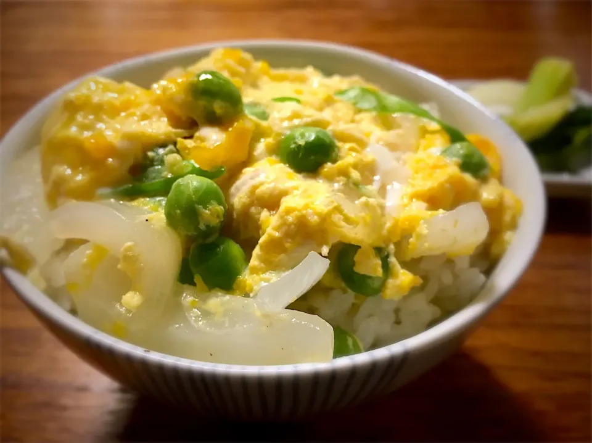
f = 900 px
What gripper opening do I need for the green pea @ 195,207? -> Roughly 1 cm.
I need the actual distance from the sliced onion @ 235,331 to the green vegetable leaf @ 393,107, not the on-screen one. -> Roughly 6 cm.
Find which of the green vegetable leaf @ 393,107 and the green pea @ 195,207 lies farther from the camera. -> The green vegetable leaf.
